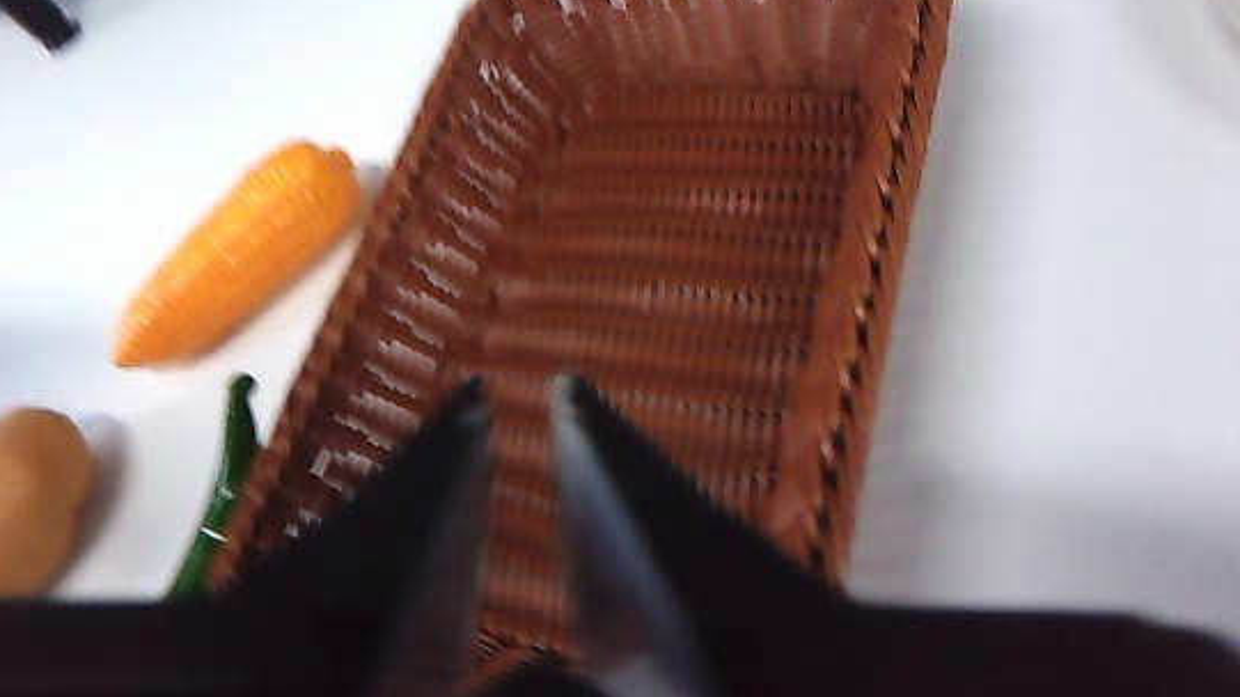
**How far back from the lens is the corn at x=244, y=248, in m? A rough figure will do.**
0.44 m.

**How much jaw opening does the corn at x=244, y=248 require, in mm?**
48 mm.

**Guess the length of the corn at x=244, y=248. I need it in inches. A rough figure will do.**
5 in.

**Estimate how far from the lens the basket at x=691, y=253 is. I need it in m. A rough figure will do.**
0.39 m.

